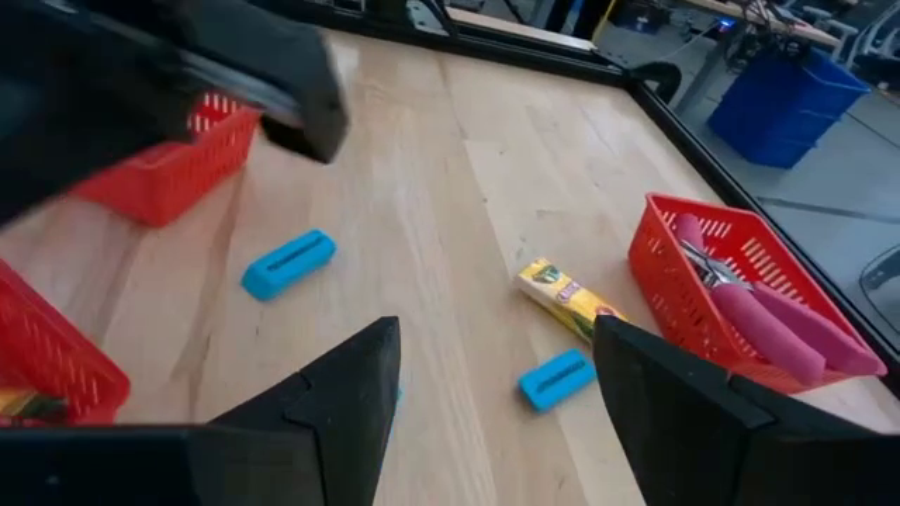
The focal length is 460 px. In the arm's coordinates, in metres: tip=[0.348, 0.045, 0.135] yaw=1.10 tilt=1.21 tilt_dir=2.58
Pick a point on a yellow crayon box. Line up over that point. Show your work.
Yellow crayon box: at (570, 301)
Where the gripper would land: below the picture
Error right in the picture: about 0.095 m
Error up in the picture: about 0.135 m
Picture right, in the arm's axes = (cos(yaw), sin(yaw)) = (cos(1.10), sin(1.10)) = (0.454, 0.891)
Picture up, in the arm's axes = (-sin(yaw), cos(yaw)) = (-0.891, 0.454)
Move = error right * picture right + error up * picture up = 0.095 * (0.454, 0.891) + 0.135 * (-0.891, 0.454) = (-0.077, 0.146) m
New position = tip + move = (0.348, 0.045) + (-0.077, 0.146) = (0.271, 0.191) m
Distance to move = sqrt((-0.077)^2 + 0.146^2) = 0.165 m
Lined up to begin with (within 0.02 m)? 0.165 >= 0.02, so no
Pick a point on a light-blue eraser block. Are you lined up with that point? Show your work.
Light-blue eraser block: at (283, 267)
Where the gripper would land: below the picture
Error right in the picture: about -0.087 m
Error up in the picture: about 0.126 m
Picture right, in the arm's axes = (cos(yaw), sin(yaw)) = (cos(1.10), sin(1.10)) = (0.454, 0.891)
Picture up, in the arm's axes = (-sin(yaw), cos(yaw)) = (-0.891, 0.454)
Move = error right * picture right + error up * picture up = -0.087 * (0.454, 0.891) + 0.126 * (-0.891, 0.454) = (-0.152, -0.020) m
New position = tip + move = (0.348, 0.045) + (-0.152, -0.020) = (0.196, 0.025) m
Distance to move = sqrt((-0.152)^2 + (-0.020)^2) = 0.153 m
Lined up (within 0.02 m)? 0.153 >= 0.02, so no
